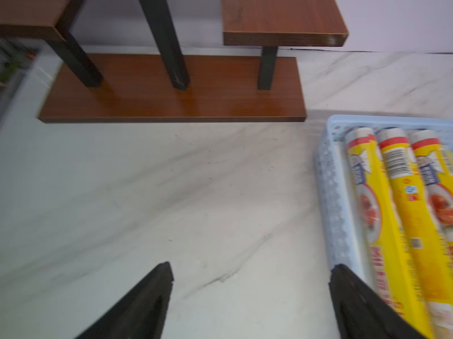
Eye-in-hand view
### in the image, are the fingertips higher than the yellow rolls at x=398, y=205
No.

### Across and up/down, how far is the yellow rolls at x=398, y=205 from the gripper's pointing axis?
You'd move 19.9 cm right and 7.5 cm down.

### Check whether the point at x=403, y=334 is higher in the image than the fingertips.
No.

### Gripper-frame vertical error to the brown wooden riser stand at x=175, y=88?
It's 4.9 cm up.

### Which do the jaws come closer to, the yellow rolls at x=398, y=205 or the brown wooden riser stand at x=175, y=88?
The yellow rolls — that one's closer.

